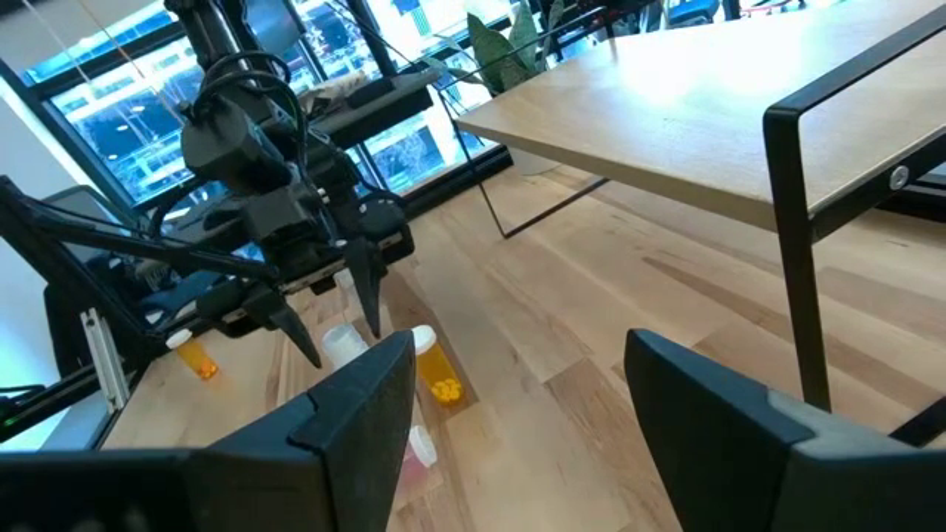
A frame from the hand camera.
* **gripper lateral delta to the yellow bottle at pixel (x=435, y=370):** left 45 mm
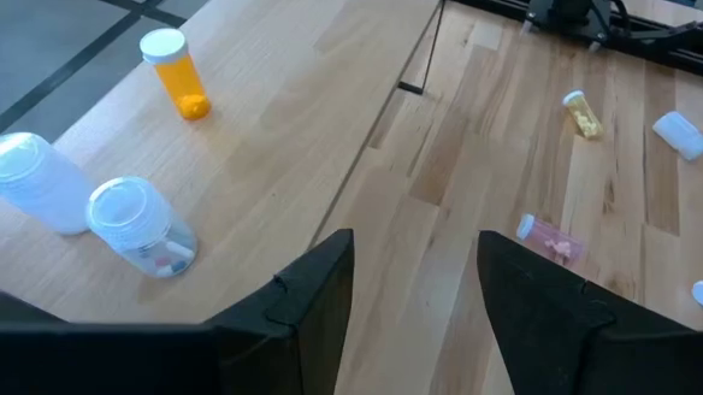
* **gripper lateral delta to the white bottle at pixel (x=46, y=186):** left 187 mm
